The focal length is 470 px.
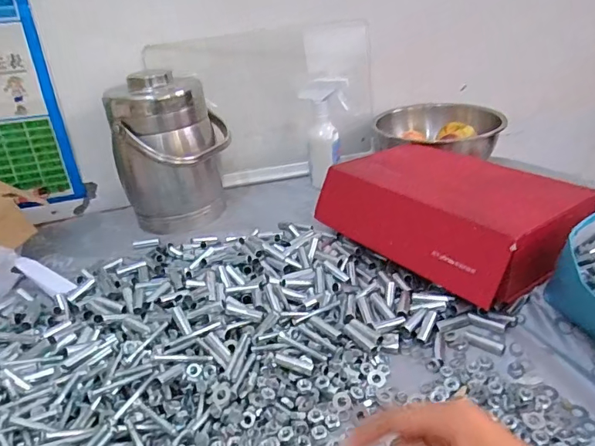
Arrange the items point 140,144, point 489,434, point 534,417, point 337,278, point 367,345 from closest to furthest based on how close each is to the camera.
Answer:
point 489,434 < point 534,417 < point 367,345 < point 337,278 < point 140,144

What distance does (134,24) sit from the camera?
0.792 meters

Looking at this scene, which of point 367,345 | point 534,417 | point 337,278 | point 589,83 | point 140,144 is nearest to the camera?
point 534,417

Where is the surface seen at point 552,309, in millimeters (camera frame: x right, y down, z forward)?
(272, 93, 497)

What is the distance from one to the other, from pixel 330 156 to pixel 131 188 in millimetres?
336

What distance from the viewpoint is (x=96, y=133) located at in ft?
2.776

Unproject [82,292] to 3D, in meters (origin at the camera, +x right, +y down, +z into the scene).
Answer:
(-0.264, 0.086, 0.593)

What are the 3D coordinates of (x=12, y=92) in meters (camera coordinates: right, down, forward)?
(-0.455, -0.210, 0.775)

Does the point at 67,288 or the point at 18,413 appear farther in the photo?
the point at 67,288

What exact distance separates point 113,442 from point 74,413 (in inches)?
2.17

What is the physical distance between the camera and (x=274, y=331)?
1.592 feet

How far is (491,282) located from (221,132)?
1.615 feet

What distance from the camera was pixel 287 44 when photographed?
35.21 inches

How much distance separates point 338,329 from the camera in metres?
0.478

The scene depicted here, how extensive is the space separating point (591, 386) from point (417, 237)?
0.234 meters

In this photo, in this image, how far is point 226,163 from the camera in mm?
939

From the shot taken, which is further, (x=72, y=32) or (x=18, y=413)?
(x=72, y=32)

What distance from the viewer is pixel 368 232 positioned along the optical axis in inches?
24.88

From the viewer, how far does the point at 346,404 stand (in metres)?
0.417

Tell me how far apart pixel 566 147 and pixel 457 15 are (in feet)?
1.536

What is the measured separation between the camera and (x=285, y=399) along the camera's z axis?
1.388 ft

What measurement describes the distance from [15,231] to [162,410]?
1.374 feet
